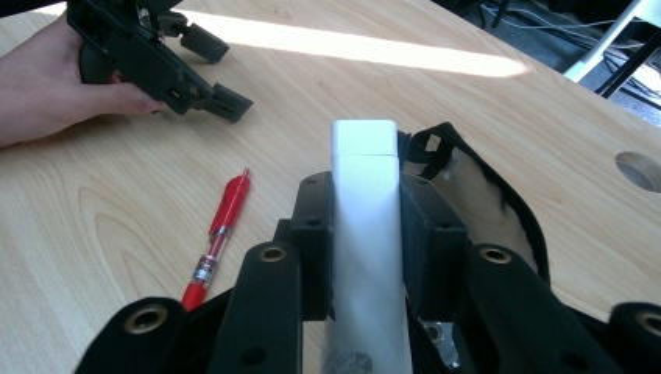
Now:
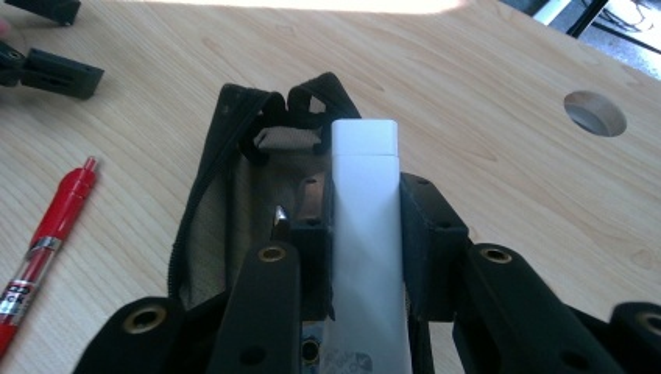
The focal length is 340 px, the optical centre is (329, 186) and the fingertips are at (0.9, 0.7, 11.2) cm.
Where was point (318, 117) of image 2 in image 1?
[429, 154]
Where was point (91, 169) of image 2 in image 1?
[247, 176]
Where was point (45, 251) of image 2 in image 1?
[221, 237]
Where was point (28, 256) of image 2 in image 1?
[210, 240]
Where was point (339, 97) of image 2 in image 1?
[455, 141]
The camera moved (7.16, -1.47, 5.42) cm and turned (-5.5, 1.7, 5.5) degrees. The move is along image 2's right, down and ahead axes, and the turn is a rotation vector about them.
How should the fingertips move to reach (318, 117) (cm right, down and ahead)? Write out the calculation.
Match in image 1: (429, 154)
Lens distortion: small
With the camera's turn undone = (429, 154) rotated by (5.5, -1.7, -5.5) degrees = (414, 112)
Disparity in x = 414 − 318 = 96 px
Pixels from centre = 414 − 329 = 85 px
Depth = (focal length × move right − pixels from centre × move ahead) ÷ disparity = (340 × 7.16 − 85 × 5.42) ÷ 96 = (2434.4 − 460.7) ÷ 96 = 1973.7 ÷ 96 = 20.6 cm
Right of the camera = (x − centre x) × depth ÷ focal length = (318 − 329) × 20.6 ÷ 340 = -0.7 cm
Down from the camera = (y − centre y) × depth ÷ focal length = (117 − 186) × 20.6 ÷ 340 = -4.2 cm
Offset = (right, down, depth) − fingertips = (-0.7, -4.2, 20.6) − (0.9, 0.7, 11.2) = (-1.6, -4.9, 9.4) cm
Between the fingers? no
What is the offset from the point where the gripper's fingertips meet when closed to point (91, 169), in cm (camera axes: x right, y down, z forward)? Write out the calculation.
Match in image 1: (247, 176)
Lens distortion: small
With the camera's turn undone = (247, 176) rotated by (5.5, -1.7, -5.5) degrees = (234, 152)
Disparity in x = 234 − 91 = 143 px
Pixels from centre = 234 − 329 = -95 px
Depth = (focal length × move right − pixels from centre × move ahead) ÷ disparity = (340 × 7.16 − (-95) × 5.42) ÷ 143 = (2434.4 − (-514.9)) ÷ 143 = 2949.3 ÷ 143 = 20.6 cm
Right of the camera ≈ -14.6 cm
Down from the camera ≈ -1.1 cm
Offset = (right, down, depth) − fingertips = (-14.6, -1.1, 20.6) − (0.9, 0.7, 11.2) = (-15.5, -1.8, 9.4) cm
Between the fingers? no
